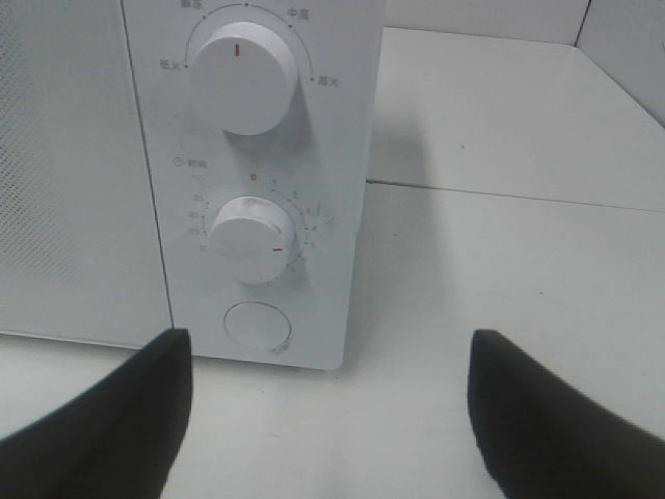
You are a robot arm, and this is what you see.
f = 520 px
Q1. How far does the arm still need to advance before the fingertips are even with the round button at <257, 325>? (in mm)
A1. Approximately 141 mm.

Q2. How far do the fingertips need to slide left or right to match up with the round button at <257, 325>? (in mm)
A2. For the round button at <257, 325>: 38 mm left.

